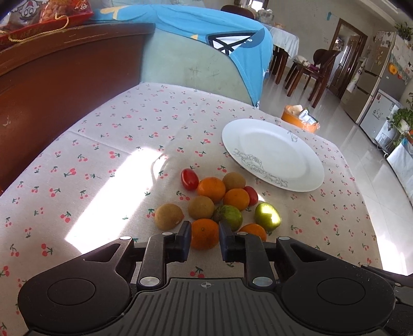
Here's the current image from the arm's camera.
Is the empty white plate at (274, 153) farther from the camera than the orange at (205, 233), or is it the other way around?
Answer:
the empty white plate
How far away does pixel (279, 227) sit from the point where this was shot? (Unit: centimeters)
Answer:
23.0cm
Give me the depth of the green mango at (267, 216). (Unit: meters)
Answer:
0.213m
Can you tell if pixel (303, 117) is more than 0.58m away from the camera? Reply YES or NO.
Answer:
YES
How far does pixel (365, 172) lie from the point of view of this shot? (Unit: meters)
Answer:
1.215m
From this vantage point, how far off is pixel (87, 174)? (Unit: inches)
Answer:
8.4in
